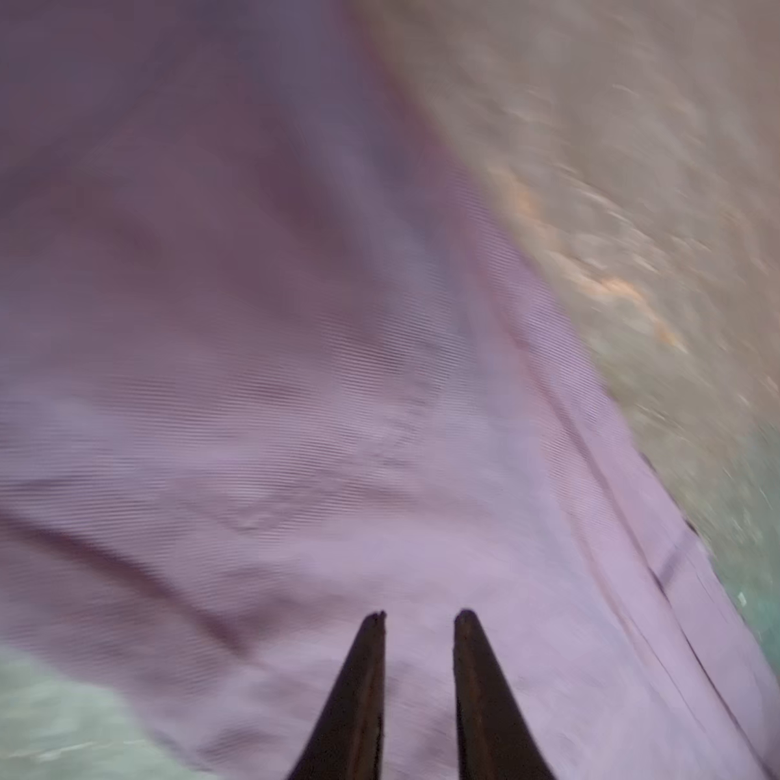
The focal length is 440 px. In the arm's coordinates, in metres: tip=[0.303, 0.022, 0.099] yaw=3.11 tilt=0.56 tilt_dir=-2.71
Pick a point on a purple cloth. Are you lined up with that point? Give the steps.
Purple cloth: pixel (206, 402)
Spot straight below the gripper: (303, 481)
Offset right in the image ~ -0.031 m
Offset up in the image ~ 0.033 m
Image right, in the arm's axes = (cos(yaw), sin(yaw)) = (cos(3.11), sin(3.11)) = (-1.000, 0.032)
Image up, in the arm's axes = (-sin(yaw), cos(yaw)) = (-0.032, -1.000)
Move = offset right * image right + offset up * image up = -0.031 * (-1.000, 0.032) + 0.033 * (-0.032, -1.000) = (0.030, -0.034) m
Goal = tip + move = (0.303, 0.022) + (0.030, -0.034) = (0.333, -0.012) m
Length of the move = sqrt(0.030**2 + (-0.034)**2) = 0.045 m
Lined up (within 0.02 m)? 0.045 >= 0.02, so no
